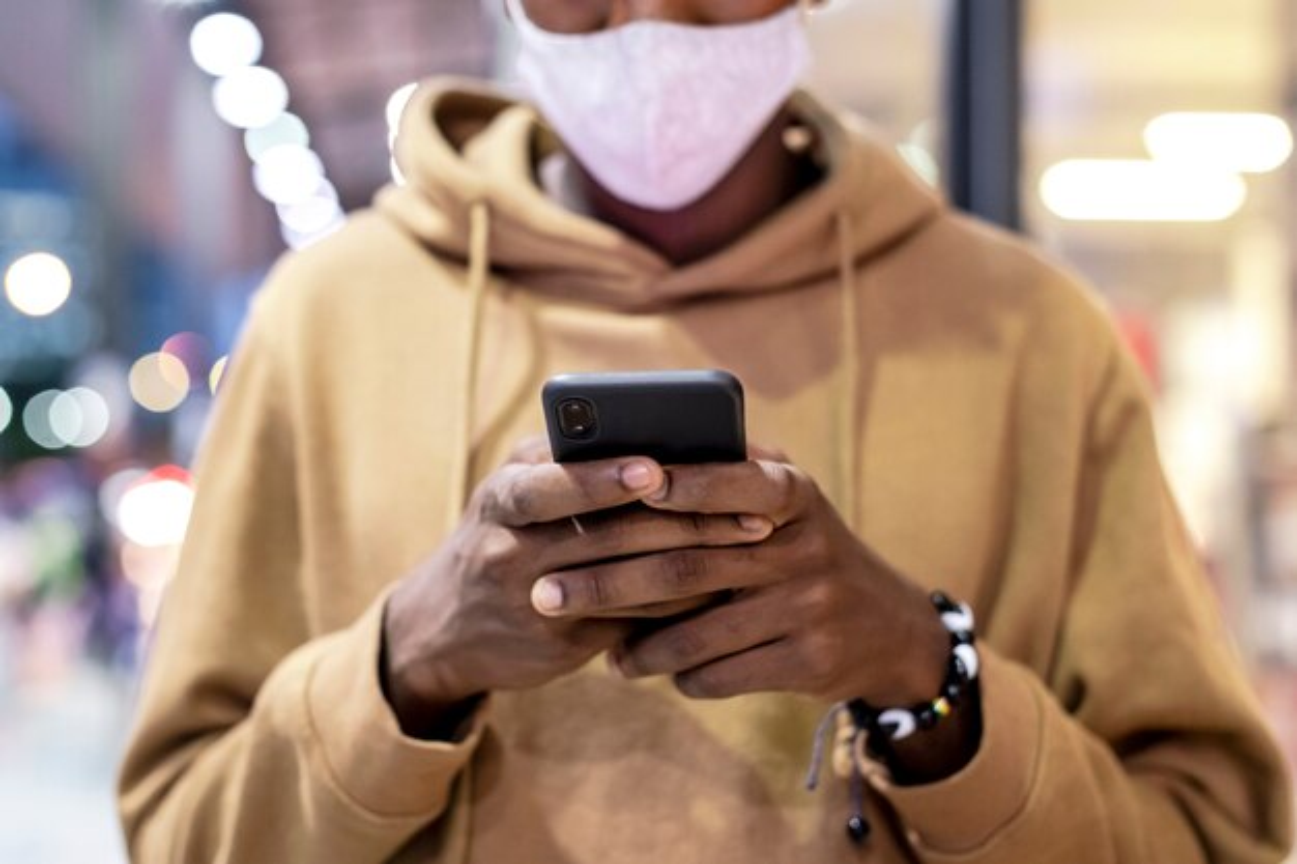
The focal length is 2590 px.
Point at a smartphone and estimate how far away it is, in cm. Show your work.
Location: (647, 417)
Endpoints: (545, 415), (742, 417)
Apparent size = √((742 - 545)² + (417 - 415)²) = 197 px
Real size ≈ 7.2 cm
Distance from the camera = focal length × real size / apparent size = 2590 × 7.2 / 197 = 94.7 cm
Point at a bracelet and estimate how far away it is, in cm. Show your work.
Location: (949, 686)
Endpoints: (875, 740), (972, 614)
Apparent size = √((972 - 875)² + (740 - 614)²) = 159 px
Real size ≈ 6.5 cm
Distance from the camera = focal length × real size / apparent size = 2590 × 6.5 / 159 = 105.9 cm
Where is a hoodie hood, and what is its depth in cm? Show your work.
Location: (603, 257)
Endpoints: (388, 187), (927, 220)
Apparent size = √((927 - 388)² + (220 - 187)²) = 540 px
Real size ≈ 24.6 cm
Distance from the camera = focal length × real size / apparent size = 2590 × 24.6 / 540 = 118.0 cm
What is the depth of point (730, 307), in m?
1.171
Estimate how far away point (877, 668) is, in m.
1.017
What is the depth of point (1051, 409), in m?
1.165
